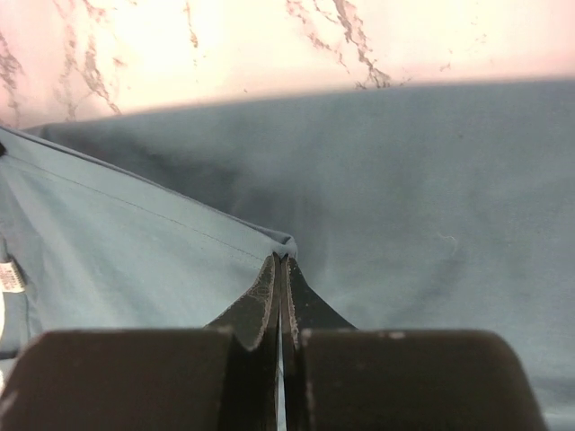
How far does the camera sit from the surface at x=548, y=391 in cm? about 15.5 cm
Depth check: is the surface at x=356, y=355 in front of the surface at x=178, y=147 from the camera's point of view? yep
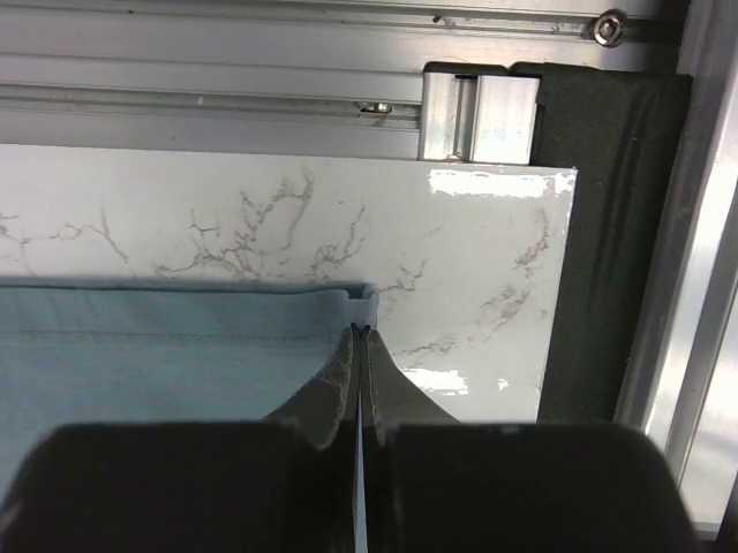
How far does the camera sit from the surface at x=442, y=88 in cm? about 15.7 cm
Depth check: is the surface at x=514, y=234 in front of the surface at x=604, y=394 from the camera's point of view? yep
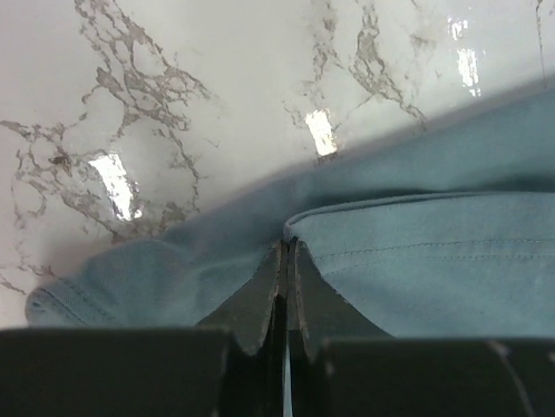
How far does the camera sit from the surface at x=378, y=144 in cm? about 16.6 cm
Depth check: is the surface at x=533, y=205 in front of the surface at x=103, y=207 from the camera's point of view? nope
